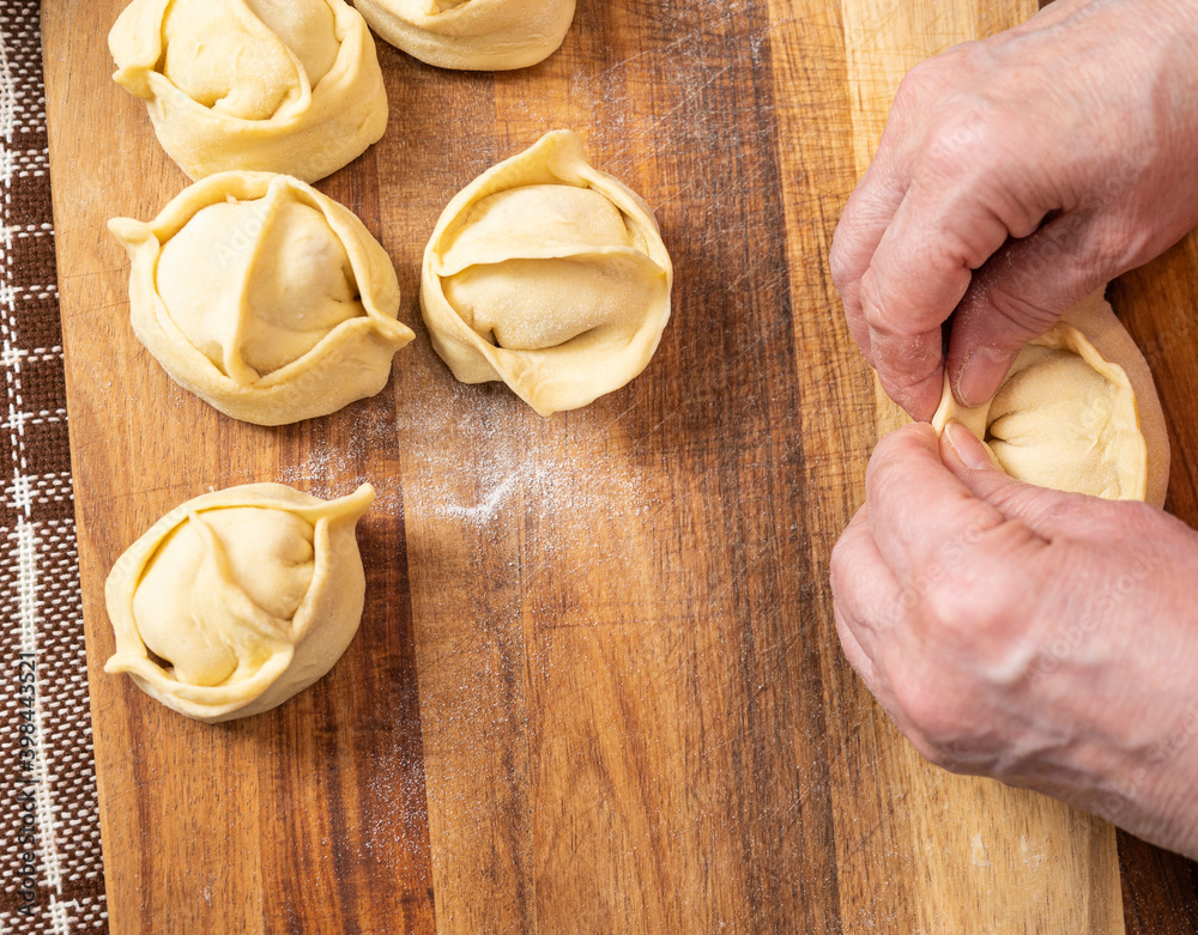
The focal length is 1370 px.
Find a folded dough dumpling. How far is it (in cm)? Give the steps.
Pixel: (265, 297)
Edge pixels: (112, 220), (389, 364)
Size in the image = √((389 - 112)² + (364 - 220)²) = 312 px
Physical size ≈ 6.8 cm
Depth = focal length × physical size / size in the image = 1370 × 6.8 / 312 = 29.9 cm
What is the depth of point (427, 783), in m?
0.312
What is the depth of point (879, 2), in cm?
33.3
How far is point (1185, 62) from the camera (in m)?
0.258
